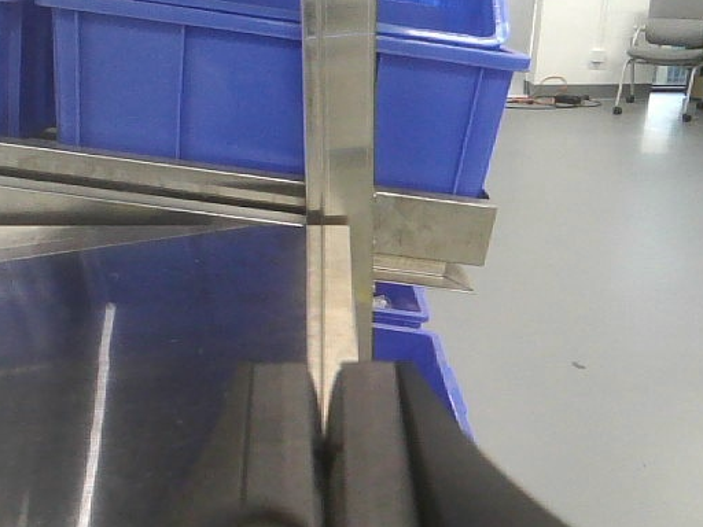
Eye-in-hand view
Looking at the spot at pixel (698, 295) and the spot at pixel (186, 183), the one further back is the spot at pixel (698, 295).
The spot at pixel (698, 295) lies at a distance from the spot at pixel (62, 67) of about 223 centimetres.
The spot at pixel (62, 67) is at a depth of 65 centimetres.
